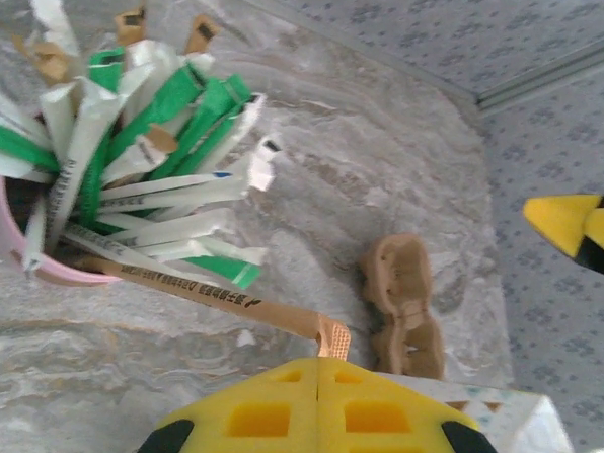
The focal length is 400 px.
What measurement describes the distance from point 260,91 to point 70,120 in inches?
13.37

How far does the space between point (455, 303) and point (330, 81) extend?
42.0cm

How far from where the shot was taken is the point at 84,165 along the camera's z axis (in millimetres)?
203

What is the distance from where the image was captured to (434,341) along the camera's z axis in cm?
53.4

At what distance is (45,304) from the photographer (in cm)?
32.6

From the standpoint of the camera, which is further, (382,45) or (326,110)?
(382,45)

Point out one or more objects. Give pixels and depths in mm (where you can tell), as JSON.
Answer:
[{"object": "pink cup", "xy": [46, 267], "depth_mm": 209}, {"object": "brown wrapped stick", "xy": [215, 301]}]

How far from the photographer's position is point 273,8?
536 millimetres

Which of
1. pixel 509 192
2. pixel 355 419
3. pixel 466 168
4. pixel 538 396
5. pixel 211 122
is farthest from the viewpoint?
pixel 509 192

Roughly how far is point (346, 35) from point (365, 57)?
0.04m

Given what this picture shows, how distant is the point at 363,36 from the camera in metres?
0.64

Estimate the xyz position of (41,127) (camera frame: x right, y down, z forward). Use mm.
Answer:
(-132, -50, 203)

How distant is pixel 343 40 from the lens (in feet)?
2.01

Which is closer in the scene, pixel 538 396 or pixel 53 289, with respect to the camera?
pixel 538 396

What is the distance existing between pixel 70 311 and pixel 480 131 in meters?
0.81

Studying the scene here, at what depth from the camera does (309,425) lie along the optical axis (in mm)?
61

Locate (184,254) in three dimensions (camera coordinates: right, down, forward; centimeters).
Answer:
(-6.2, 1.5, 21.3)

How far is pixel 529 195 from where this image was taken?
82.2 cm
